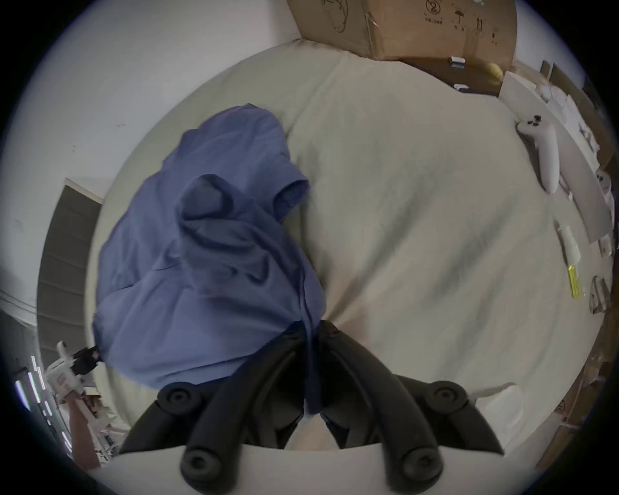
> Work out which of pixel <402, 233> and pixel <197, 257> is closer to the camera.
Pixel <402, 233>.
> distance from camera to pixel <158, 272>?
6.4 inches.
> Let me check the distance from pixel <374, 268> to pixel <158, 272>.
8.7 inches.
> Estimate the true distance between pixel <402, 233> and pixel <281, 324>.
4.1 inches.
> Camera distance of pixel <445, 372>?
3.0 inches.
